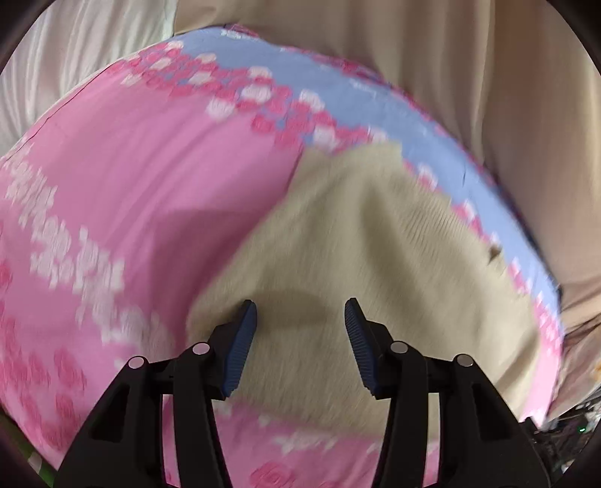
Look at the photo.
Prompt: How far would I have to move to get from point (446, 92) to point (256, 190) in a straight line? Measure in cm.
Response: Around 44 cm, point to point.

Prompt: How far would I have to move to get from point (281, 115) to point (365, 62) in a straight line? Measure in cm.
Response: Around 31 cm, point to point.

Prompt: How far would I have to move to get from the beige knitted garment at (376, 270) to point (453, 196) in a straight line? Measure in cm.
Response: Around 22 cm, point to point.

Prompt: How far would I have to move to get from point (105, 283) to point (236, 134) in a straight line? Measure in cm.
Response: Around 17 cm, point to point.

